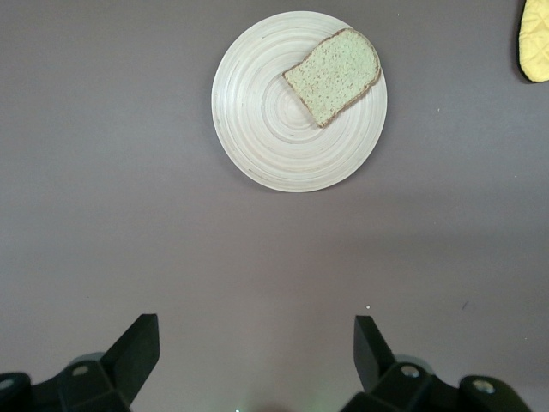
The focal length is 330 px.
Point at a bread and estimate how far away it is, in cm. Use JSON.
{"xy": [338, 72], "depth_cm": 55.6}
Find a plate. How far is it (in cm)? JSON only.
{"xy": [269, 135], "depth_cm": 61.0}
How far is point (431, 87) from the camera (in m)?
0.593
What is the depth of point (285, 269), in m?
0.659
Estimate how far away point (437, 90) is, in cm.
59.2
